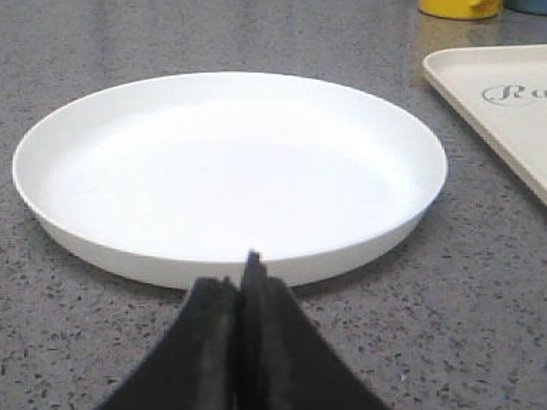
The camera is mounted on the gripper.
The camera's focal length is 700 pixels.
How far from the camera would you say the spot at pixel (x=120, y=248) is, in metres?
0.229 meters from the camera.
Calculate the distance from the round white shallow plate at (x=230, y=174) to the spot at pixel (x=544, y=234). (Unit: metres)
I'd say 0.134 meters.
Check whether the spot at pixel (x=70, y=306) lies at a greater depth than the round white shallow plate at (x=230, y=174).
nope
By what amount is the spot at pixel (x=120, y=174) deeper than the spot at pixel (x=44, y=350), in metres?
Something like 0.100 meters.
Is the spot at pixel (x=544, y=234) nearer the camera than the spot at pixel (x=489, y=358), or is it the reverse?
The spot at pixel (x=489, y=358), by the look of it.
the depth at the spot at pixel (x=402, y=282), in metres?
Somewhere near 0.252 meters.
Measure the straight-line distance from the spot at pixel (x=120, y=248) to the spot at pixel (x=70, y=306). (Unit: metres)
My estimate is 0.027 meters.
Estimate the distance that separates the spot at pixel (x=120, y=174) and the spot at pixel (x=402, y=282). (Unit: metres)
My estimate is 0.138 meters.
